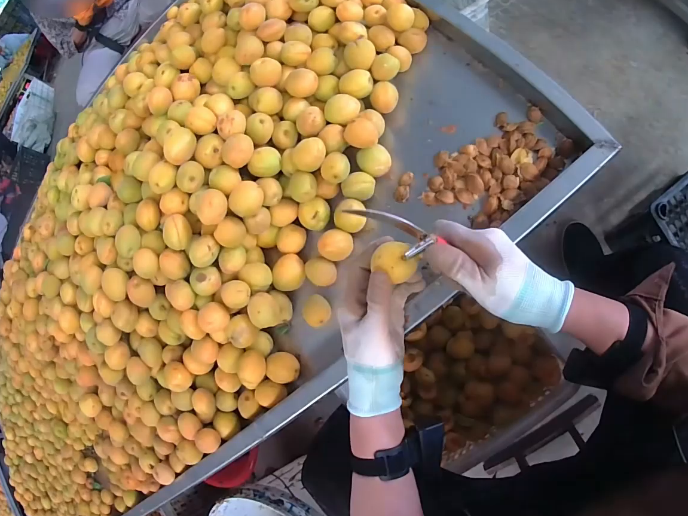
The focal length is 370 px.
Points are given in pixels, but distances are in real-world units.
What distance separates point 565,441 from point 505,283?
0.608 meters

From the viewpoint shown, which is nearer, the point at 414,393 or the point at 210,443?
the point at 210,443

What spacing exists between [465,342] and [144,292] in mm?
516

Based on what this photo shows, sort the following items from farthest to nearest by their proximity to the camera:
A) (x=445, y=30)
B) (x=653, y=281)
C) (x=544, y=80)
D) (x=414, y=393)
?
(x=414, y=393), (x=445, y=30), (x=544, y=80), (x=653, y=281)

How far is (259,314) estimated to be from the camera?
0.441 metres

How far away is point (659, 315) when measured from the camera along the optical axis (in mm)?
243

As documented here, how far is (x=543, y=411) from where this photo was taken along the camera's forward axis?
47.2 centimetres

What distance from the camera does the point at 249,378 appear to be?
0.453 meters

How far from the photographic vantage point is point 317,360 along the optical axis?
0.520m

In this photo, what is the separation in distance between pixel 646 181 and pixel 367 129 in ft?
2.452

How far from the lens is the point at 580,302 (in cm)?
27.4

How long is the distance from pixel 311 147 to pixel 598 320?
0.376 m

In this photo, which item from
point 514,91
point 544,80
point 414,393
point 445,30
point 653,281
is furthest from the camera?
point 414,393

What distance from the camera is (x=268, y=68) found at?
1.490 ft

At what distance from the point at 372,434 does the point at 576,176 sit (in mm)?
358

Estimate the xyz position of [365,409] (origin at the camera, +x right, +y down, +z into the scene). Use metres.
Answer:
(0.018, 0.145, 0.331)

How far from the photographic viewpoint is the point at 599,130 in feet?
1.125

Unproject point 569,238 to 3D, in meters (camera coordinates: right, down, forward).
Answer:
(0.499, -0.047, 0.709)

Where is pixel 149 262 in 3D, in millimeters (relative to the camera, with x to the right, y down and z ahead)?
(-264, 5, 448)

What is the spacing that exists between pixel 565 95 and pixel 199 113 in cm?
47.4

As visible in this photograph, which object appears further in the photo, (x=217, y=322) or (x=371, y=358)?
(x=217, y=322)

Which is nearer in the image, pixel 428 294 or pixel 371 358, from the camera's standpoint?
pixel 371 358

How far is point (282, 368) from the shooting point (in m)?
0.465
